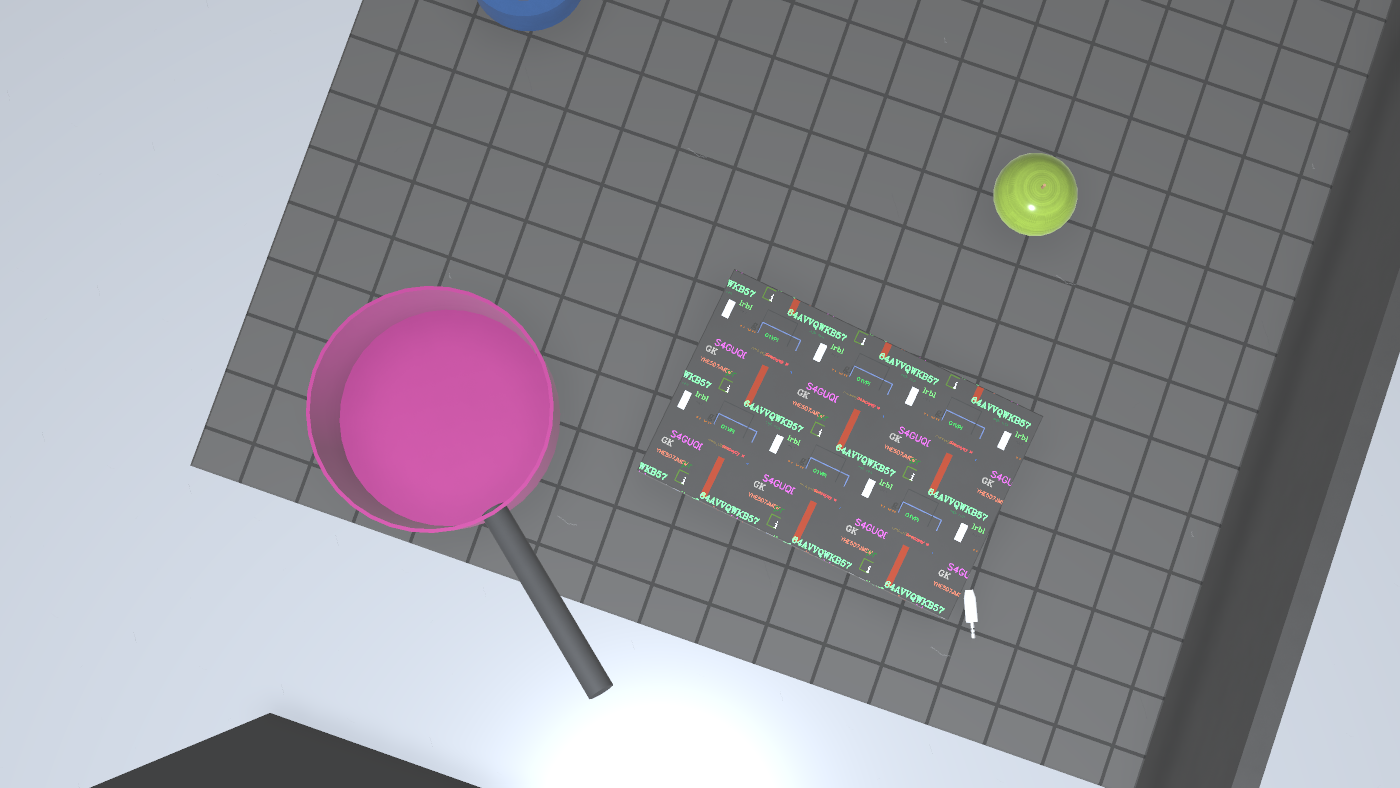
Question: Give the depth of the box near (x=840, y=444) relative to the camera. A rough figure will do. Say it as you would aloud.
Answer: One hundred fifty-seven centimetres.

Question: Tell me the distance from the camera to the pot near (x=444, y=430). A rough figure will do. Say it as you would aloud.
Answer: One hundred sixty-two centimetres.

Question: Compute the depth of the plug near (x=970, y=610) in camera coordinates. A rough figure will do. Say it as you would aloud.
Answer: One hundred sixty centimetres.

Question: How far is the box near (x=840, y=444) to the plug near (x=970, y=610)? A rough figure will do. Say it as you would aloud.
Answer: Nineteen centimetres.

